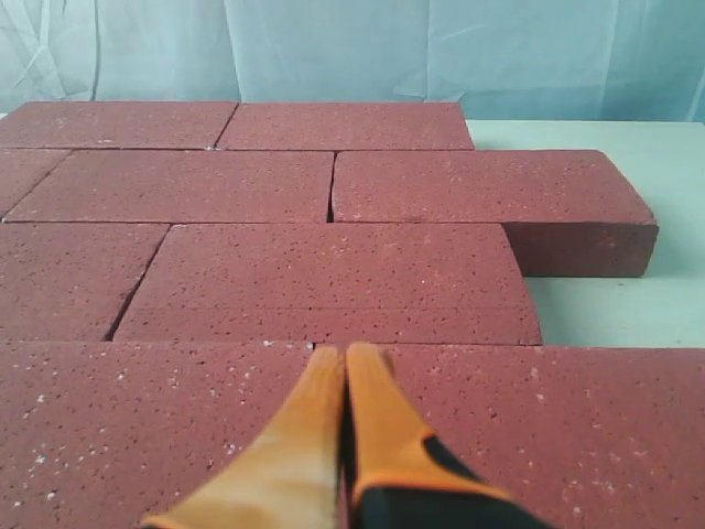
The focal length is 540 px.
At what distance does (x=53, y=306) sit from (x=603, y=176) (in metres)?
0.406

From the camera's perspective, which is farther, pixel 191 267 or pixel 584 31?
pixel 584 31

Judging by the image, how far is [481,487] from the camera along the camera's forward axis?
68mm

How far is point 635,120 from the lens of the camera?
67.4 cm

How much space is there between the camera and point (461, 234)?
1.239 feet

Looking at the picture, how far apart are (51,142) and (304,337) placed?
359 mm

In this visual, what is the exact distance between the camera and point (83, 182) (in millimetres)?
447

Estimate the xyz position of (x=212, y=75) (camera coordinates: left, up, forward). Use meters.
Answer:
(0.178, 0.213, 0.699)

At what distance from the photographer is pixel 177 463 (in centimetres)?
23.7

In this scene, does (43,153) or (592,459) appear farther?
(43,153)

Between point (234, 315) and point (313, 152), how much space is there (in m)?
0.215

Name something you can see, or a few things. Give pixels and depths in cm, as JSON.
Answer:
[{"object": "nearest-row bricks", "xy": [155, 431], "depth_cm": 25.0}]

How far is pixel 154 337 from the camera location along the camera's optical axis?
0.985 feet

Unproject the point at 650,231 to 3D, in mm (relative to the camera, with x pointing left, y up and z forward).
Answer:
(-213, 7, 390)

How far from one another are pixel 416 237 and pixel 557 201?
119 millimetres

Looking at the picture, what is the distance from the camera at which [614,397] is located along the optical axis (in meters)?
0.264

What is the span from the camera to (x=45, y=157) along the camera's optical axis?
48.6cm
